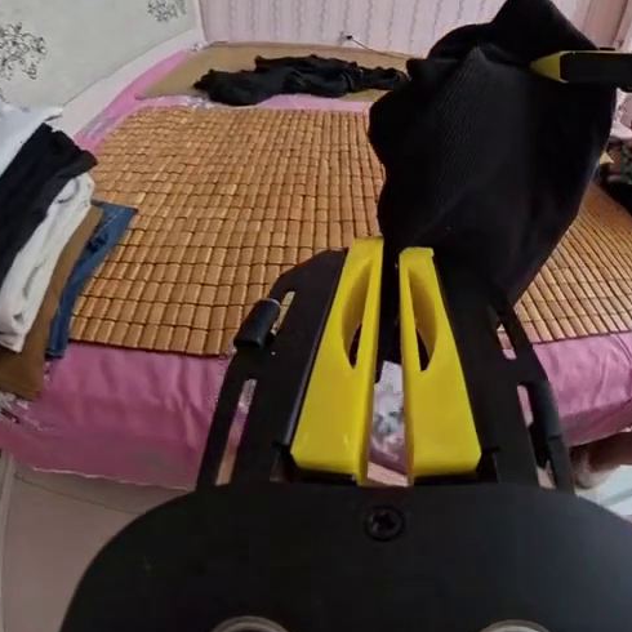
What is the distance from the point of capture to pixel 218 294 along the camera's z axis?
0.559 m

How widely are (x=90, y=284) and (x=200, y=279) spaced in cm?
19.9

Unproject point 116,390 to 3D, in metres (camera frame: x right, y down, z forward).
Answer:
(-0.273, 0.109, 0.470)

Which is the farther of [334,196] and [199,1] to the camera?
[199,1]

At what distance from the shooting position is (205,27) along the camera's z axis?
1.650 meters

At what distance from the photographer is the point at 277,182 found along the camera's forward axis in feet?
2.455

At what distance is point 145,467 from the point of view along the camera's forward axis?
51.2 cm

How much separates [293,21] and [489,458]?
2.272 meters

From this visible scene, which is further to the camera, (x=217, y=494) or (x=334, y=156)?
(x=334, y=156)

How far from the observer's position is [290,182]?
74.8cm

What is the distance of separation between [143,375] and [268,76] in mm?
1077

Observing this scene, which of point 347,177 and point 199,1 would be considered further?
point 199,1

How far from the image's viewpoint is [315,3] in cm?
150.7

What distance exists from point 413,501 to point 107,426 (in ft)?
1.739

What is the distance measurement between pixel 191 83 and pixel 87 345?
3.798ft

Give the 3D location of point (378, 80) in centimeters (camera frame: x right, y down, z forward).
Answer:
(21.1, -89.6, 118.0)

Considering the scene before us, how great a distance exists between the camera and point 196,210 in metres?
0.691

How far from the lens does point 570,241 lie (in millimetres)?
633

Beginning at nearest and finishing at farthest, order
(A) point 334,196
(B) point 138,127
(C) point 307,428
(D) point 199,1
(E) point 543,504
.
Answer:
(E) point 543,504 → (C) point 307,428 → (A) point 334,196 → (B) point 138,127 → (D) point 199,1

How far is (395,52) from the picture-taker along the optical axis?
164.0 cm

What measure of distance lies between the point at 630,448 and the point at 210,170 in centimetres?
119.6

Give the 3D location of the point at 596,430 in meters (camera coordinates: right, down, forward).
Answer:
(0.483, 0.236, 0.517)

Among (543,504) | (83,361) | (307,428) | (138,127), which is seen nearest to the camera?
(543,504)
